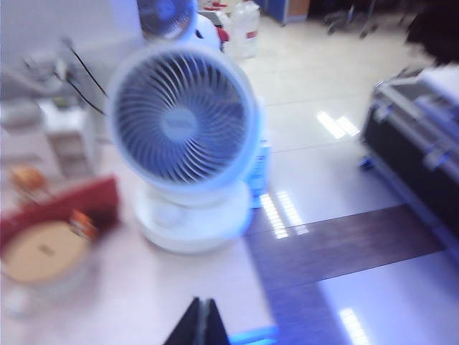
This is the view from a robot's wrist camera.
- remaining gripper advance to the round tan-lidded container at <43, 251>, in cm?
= 27.2
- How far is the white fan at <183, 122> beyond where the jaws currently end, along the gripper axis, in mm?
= 329
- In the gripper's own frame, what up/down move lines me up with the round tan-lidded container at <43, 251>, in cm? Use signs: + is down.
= 23.1
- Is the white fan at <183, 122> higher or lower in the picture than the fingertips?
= higher
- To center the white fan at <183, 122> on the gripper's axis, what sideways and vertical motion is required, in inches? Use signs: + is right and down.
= -2.4, 2.6
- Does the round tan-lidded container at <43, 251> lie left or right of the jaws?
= left
